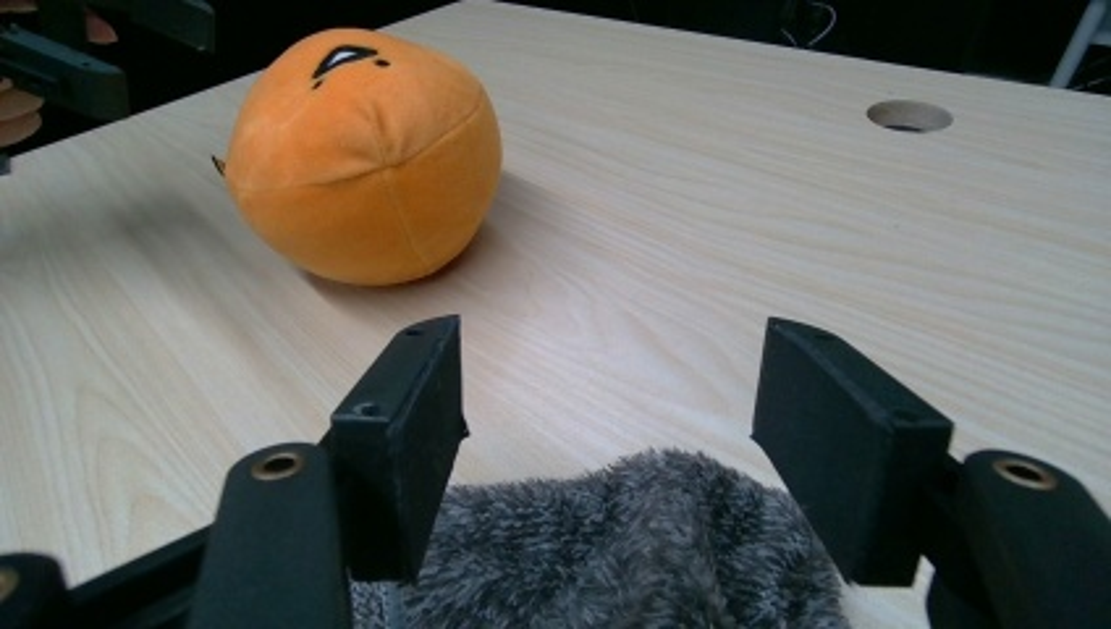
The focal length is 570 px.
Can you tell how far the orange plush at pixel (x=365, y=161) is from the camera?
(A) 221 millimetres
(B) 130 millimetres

A

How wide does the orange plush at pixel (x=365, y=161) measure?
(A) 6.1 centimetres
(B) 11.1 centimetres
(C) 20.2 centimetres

B

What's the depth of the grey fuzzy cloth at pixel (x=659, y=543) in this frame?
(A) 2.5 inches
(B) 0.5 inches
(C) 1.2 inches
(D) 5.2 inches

D

